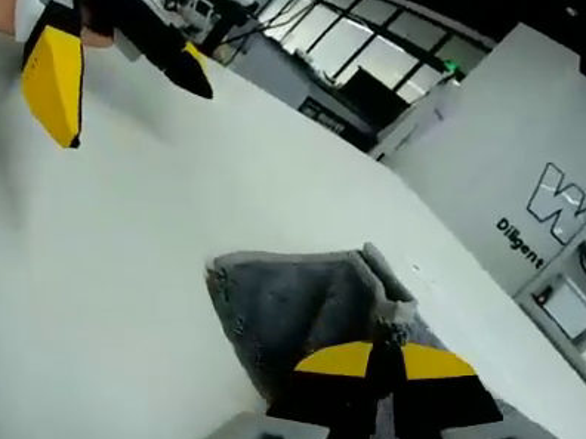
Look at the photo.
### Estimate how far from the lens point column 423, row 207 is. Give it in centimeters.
Maybe 92.2cm.

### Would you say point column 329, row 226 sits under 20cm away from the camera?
no

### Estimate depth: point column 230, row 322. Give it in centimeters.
The camera is 15.2cm from point column 230, row 322.

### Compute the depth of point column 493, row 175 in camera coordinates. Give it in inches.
Its depth is about 86.9in.

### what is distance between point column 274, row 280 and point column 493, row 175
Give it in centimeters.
It's about 264.5cm.

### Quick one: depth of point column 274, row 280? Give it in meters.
Its depth is about 0.189m.

